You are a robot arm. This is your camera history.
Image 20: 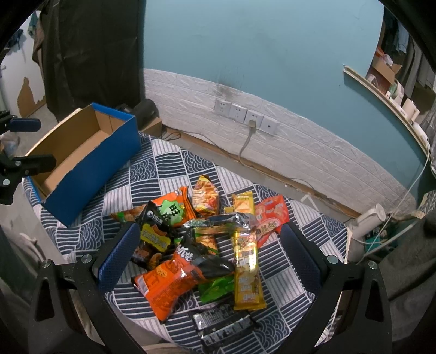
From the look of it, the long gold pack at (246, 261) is 24.9 cm from the camera.
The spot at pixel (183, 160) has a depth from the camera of 42.9 cm.
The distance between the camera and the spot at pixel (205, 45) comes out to 59.9 cm.
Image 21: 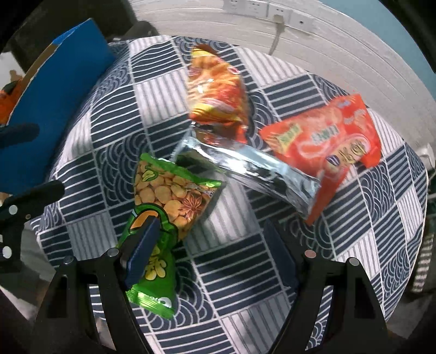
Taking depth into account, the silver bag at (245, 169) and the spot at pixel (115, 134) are 15.2 cm apart.
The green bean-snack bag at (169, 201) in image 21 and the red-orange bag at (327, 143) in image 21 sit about 15.8 cm from each other.
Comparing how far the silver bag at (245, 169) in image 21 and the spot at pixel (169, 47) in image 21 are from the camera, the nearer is the silver bag at (245, 169) in image 21.
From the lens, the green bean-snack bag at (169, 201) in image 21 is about 12.8 cm away.
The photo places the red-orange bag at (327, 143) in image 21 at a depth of 13.7 cm.
